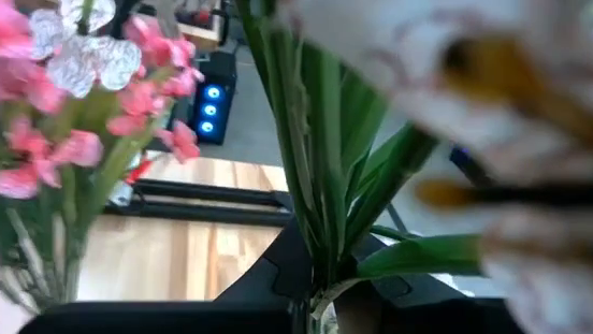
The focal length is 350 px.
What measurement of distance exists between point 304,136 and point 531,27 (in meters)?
0.041

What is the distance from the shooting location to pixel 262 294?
0.198ft

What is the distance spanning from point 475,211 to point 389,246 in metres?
0.025

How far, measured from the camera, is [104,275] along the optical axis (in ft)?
1.466

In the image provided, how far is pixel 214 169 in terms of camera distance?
0.696m

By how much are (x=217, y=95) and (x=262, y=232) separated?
1.562 meters

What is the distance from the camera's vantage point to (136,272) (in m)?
0.464

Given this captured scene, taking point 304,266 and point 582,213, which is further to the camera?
point 304,266

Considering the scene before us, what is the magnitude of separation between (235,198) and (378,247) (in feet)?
1.850

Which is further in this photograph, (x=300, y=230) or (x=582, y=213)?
(x=300, y=230)

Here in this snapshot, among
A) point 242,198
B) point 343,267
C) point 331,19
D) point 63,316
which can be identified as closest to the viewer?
point 63,316

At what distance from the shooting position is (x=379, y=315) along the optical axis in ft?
0.197

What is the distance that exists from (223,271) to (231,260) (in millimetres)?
23

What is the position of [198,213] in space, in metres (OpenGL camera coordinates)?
(-0.160, -0.075, -0.569)

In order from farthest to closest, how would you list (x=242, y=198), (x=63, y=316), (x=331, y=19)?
(x=242, y=198), (x=331, y=19), (x=63, y=316)

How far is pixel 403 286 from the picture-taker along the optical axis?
0.064m

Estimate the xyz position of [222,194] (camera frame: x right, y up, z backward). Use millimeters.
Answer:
(-131, -50, -623)

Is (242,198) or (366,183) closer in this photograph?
(366,183)

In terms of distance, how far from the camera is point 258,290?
0.061 metres

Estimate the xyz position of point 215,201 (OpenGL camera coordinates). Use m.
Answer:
(-0.142, -0.060, -0.615)

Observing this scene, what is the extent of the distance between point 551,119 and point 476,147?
1.0 centimetres

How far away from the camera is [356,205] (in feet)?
0.259

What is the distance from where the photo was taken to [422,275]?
0.067 metres
